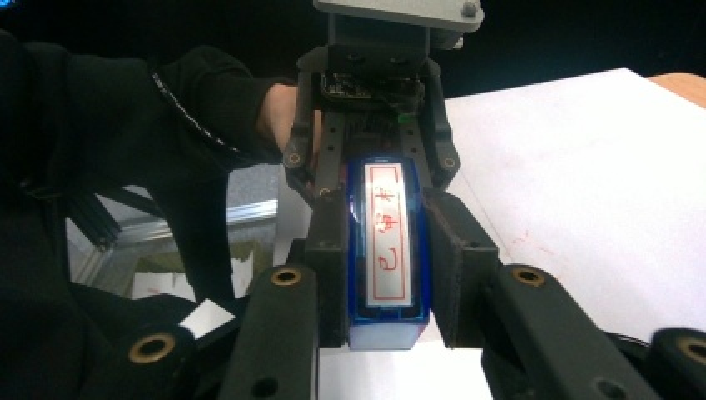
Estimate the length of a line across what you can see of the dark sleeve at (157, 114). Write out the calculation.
Physical size ≈ 15.7 cm
Edges: (38, 116), (256, 113)
Apparent size = √((256 - 38)² + (116 - 113)²) = 218 px
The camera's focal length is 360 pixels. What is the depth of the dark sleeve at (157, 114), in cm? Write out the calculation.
Depth = focal length × physical size / apparent size = 360 × 15.7 / 218 = 25.9 cm
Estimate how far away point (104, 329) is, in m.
0.294
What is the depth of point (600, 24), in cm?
69.2
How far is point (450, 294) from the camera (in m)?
0.077
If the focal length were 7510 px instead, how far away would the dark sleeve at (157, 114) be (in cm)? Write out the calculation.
Depth = focal length × physical size / apparent size = 7510 × 15.7 / 218 = 540.9 cm
